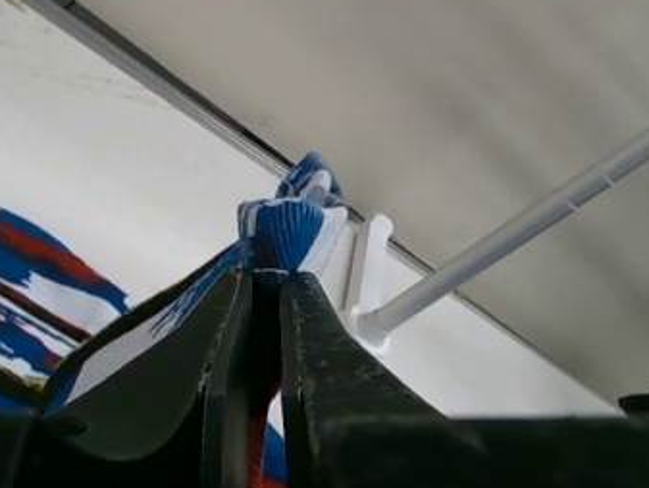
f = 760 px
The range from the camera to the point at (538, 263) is 93.2cm.
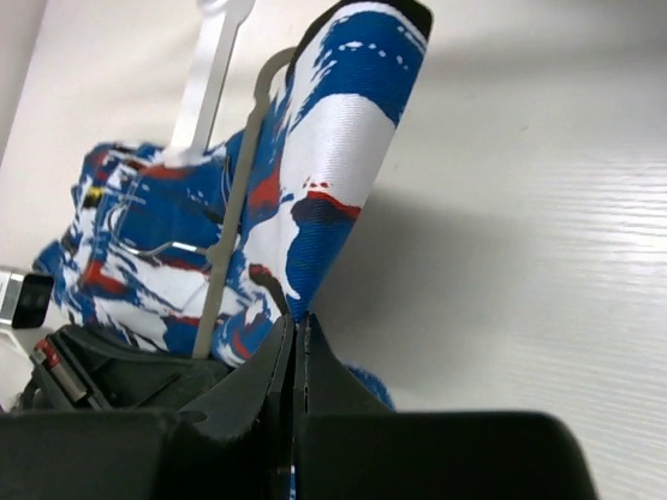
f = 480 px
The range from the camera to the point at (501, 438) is 3.2cm.
